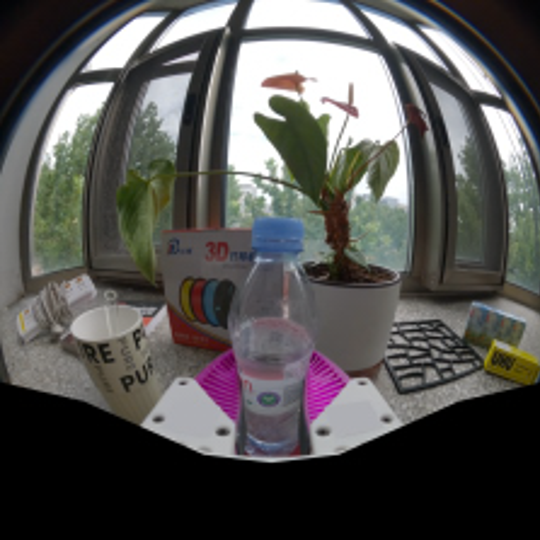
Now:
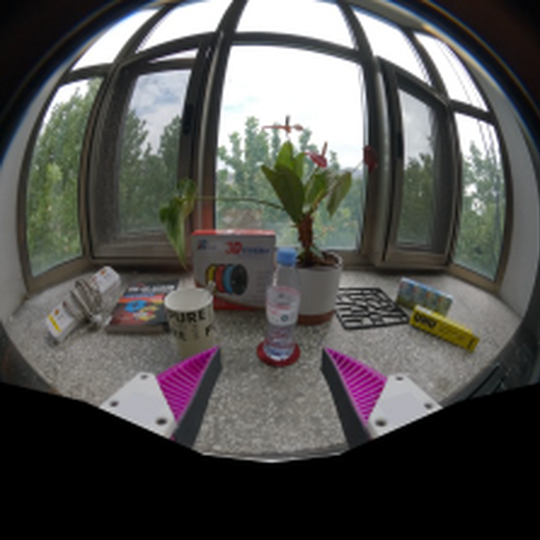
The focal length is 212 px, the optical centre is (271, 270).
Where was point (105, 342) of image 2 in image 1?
[55, 358]
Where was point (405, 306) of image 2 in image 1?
[476, 343]
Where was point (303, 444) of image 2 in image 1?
out of view
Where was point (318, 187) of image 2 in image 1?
[353, 166]
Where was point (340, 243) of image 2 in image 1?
[386, 262]
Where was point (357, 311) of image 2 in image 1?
[416, 357]
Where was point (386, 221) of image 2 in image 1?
[442, 229]
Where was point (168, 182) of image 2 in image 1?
hidden
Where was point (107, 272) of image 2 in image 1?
[83, 281]
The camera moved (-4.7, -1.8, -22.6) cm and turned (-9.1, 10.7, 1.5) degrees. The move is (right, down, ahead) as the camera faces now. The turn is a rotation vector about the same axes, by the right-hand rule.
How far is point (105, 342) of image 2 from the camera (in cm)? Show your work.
Same point in image 1: (55, 358)
Lens distortion: too large to triangulate
Depth ≈ 36.3 cm
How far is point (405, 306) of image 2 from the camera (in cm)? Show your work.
Same point in image 1: (476, 343)
Lens distortion: too large to triangulate
Depth ≈ 59.3 cm
